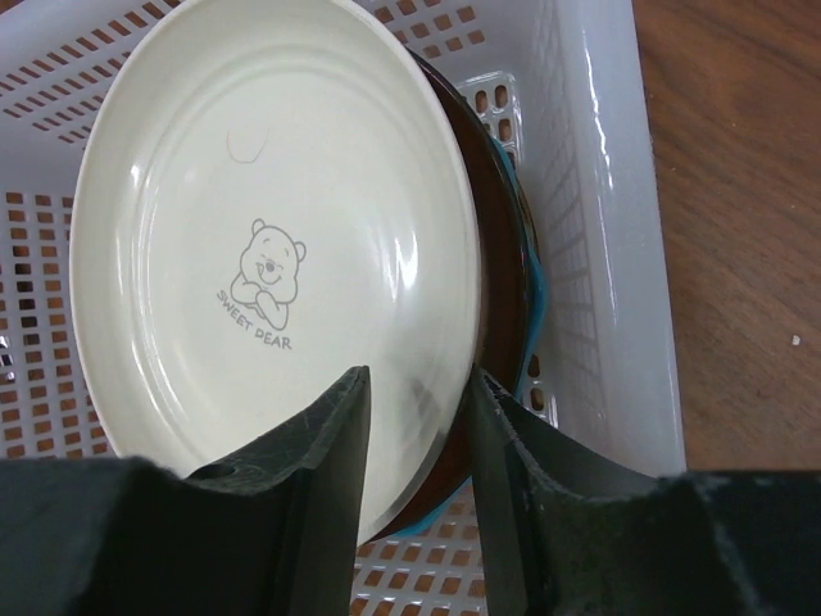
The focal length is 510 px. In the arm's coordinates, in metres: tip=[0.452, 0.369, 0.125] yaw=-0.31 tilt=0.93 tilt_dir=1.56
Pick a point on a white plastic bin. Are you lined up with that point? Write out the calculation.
White plastic bin: pixel (562, 57)
Going straight down, the gripper lands at: (424, 374)
Gap right in the picture ~ 0.042 m
Gap up in the picture ~ 0.087 m
Picture right, in the arm's axes = (cos(yaw), sin(yaw)) = (cos(-0.31), sin(-0.31)) = (0.952, -0.305)
Picture up, in the arm's axes = (-sin(yaw), cos(yaw)) = (0.305, 0.952)
Move = gap right * picture right + gap up * picture up = 0.042 * (0.952, -0.305) + 0.087 * (0.305, 0.952) = (0.067, 0.070) m
Target = tip + move = (0.452, 0.369) + (0.067, 0.070) = (0.519, 0.439) m
Distance to move = sqrt(0.067**2 + 0.070**2) = 0.097 m
Lined up (within 0.02 m)? 0.097 >= 0.02, so no
